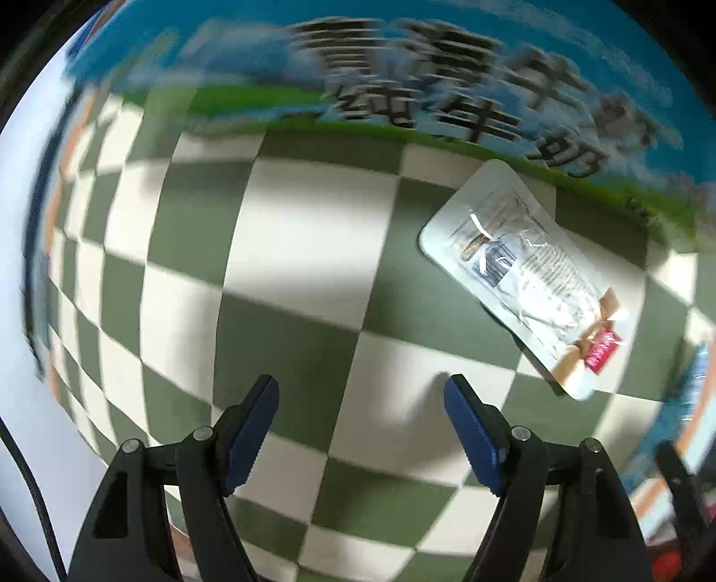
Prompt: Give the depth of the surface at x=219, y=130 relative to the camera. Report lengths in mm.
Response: 109 mm from the camera.

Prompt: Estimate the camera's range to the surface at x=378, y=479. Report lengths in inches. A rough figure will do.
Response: I'd say 5 in.

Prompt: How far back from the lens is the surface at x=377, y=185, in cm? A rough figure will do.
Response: It's roughly 10 cm from the lens.

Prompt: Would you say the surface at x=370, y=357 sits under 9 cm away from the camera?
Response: no

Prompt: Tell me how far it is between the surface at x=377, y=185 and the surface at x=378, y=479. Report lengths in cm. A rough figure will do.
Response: approx 14 cm

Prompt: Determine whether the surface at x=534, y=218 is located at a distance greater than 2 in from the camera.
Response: yes

